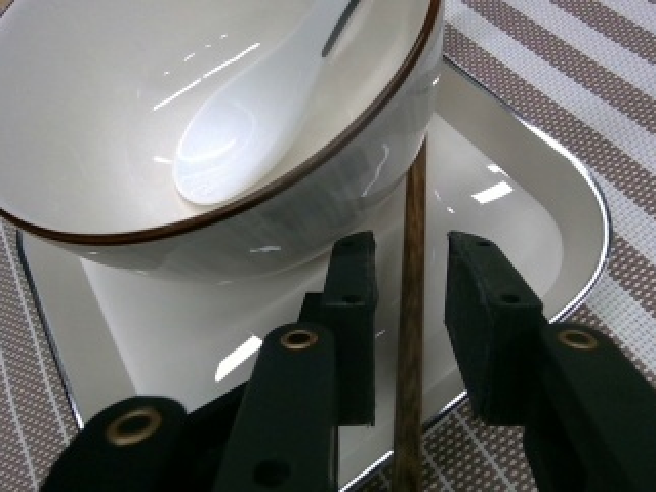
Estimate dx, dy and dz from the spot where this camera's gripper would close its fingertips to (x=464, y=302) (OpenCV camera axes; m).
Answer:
(0.007, 0.003, -0.027)

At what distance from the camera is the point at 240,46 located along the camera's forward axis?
15.0cm

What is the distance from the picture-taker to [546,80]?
153mm

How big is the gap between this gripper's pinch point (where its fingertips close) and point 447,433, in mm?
44

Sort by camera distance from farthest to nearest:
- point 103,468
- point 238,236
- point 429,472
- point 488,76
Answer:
point 488,76, point 429,472, point 238,236, point 103,468

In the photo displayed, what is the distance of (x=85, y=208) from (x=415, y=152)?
8.6 centimetres

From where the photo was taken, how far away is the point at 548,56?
0.16 m

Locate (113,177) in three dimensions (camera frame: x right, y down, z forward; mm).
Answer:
(-62, -20, 136)

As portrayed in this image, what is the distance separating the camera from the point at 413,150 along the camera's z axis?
0.10 meters

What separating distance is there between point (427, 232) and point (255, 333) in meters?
0.06

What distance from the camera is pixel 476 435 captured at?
11.4cm

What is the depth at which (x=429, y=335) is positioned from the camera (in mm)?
126

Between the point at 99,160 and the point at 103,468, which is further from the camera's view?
the point at 99,160

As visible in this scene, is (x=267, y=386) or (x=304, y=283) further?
(x=304, y=283)

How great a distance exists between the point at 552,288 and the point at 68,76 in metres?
0.15

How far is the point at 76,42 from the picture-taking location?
0.13 m

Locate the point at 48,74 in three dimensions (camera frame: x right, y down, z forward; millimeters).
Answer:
(-77, -47, 129)

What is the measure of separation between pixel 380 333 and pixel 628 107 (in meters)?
0.11

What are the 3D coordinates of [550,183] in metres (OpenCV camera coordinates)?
(0.066, -0.018, 0.126)

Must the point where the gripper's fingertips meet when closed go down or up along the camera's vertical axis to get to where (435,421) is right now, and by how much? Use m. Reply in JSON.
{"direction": "down", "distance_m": 0.035}

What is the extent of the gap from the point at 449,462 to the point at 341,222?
73 mm

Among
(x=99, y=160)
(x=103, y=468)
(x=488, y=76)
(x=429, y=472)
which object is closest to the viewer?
(x=103, y=468)

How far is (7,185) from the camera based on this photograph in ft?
0.34

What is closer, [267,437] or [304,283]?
[267,437]

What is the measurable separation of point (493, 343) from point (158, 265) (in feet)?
0.21

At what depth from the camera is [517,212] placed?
13.3 centimetres

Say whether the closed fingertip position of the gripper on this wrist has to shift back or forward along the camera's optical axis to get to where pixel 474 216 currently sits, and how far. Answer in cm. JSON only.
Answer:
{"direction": "forward", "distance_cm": 2.4}
